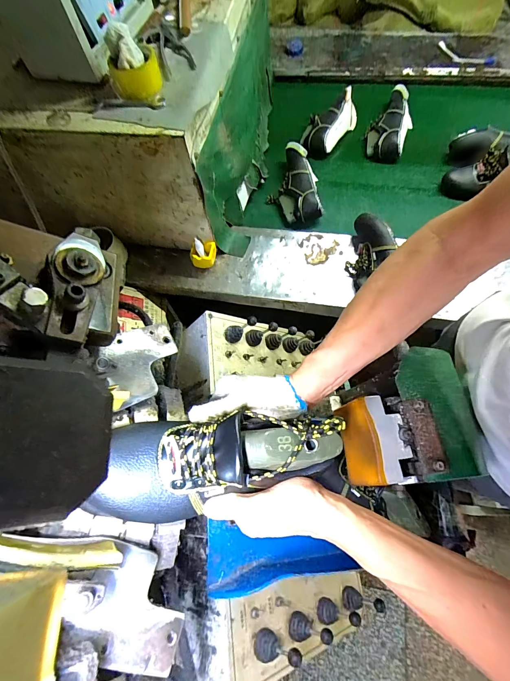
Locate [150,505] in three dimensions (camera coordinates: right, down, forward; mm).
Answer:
(-99, 157, 300)

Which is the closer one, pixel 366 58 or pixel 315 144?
pixel 315 144

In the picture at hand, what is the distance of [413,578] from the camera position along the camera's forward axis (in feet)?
0.951

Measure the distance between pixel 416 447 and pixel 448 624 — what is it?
0.159 m

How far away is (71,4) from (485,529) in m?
1.912

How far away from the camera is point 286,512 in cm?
32.4

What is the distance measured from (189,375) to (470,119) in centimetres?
132.6

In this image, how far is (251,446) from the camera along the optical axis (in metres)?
0.299

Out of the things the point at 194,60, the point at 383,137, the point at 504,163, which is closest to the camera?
the point at 194,60

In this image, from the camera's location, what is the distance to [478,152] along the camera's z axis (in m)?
0.974

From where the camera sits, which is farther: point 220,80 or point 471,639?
point 220,80

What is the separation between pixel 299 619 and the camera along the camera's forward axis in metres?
0.562

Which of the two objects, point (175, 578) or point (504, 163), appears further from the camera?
point (504, 163)

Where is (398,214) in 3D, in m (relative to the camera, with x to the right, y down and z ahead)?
(0.443, -0.388, 0.972)

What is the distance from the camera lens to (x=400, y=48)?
115.6 centimetres

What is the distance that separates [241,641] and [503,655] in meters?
0.398

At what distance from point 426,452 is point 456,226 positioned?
0.253 m

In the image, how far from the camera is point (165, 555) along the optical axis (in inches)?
13.25

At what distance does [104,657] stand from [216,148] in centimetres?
86.4

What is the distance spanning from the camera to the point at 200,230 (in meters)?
0.820

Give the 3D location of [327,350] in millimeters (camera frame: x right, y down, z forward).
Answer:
(84, 12, 366)

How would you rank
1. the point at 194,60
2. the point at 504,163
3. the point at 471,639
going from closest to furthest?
the point at 471,639 → the point at 194,60 → the point at 504,163

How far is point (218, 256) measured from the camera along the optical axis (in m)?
0.896
